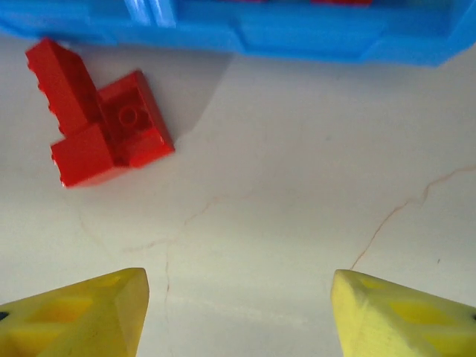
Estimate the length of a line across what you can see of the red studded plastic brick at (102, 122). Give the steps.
Actual size: about 9.2 cm
Edges: (76, 54), (121, 172)
Apparent size = sqrt((121 - 76)^2 + (172 - 54)^2) = 126 px
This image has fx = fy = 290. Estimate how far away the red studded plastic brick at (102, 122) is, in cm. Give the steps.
Distance from the camera = focal length * actual size / apparent size = 290 * 9.2 / 126 = 21.2 cm
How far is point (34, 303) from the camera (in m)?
0.068
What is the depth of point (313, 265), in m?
0.199
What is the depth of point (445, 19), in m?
0.134
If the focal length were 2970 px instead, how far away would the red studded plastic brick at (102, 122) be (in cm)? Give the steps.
Distance from the camera = focal length * actual size / apparent size = 2970 * 9.2 / 126 = 216.9 cm
